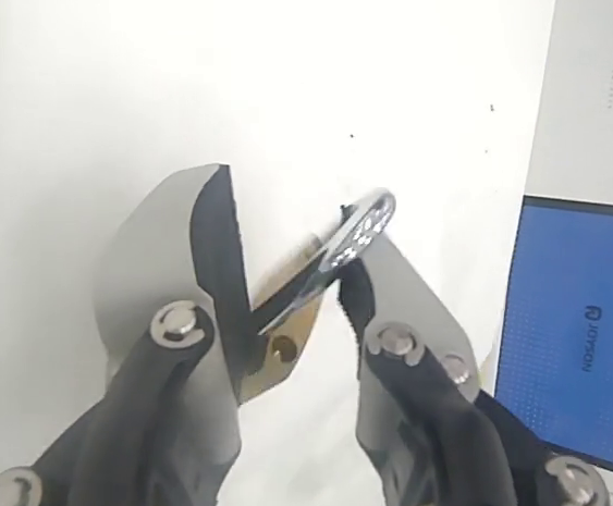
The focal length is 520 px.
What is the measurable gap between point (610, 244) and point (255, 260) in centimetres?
302.0

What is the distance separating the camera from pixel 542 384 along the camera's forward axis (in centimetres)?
315.3

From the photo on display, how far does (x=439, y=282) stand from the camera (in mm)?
410

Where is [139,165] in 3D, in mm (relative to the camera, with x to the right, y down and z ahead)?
(-46, -24, 144)

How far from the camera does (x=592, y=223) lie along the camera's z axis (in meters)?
2.76

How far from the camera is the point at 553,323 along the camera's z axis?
3.03m

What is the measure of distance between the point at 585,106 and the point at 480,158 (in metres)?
2.65

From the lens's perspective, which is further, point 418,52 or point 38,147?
point 418,52

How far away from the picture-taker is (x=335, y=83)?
0.716 ft

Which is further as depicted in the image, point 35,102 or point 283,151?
point 283,151

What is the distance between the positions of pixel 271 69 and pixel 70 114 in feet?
0.26

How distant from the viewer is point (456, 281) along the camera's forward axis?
18.03 inches

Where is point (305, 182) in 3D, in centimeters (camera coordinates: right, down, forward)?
(0.0, -2.9, 21.4)

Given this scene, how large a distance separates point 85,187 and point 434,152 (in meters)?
0.26

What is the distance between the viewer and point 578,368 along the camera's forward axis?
9.823 ft

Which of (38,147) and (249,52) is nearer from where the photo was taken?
(38,147)

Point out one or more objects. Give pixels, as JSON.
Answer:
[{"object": "brass lock", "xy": [280, 359]}, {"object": "silver key", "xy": [367, 221]}]

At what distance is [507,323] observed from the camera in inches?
126.54
